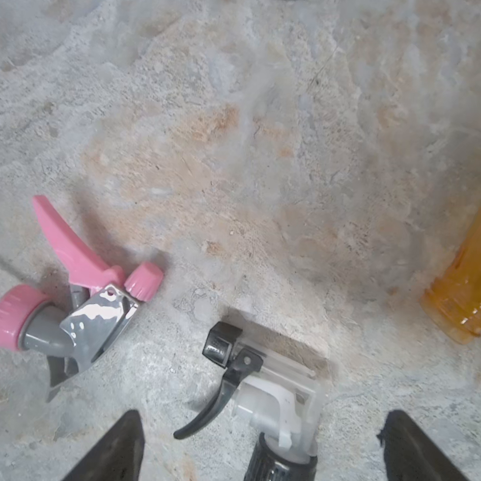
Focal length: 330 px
Operator question: is the pink-and-grey nozzle located at (95, 323) on the right of the gripper? True or false? -> false
Am I, at my fingertips, closer than 10 cm to the black-and-white nozzle located at (276, 409)? True or false? -> true
How far forward of the tool tip is the pink-and-grey nozzle located at (95, 323), along the tool axis, in cm? Roughly is fine. Digits only. -> 7
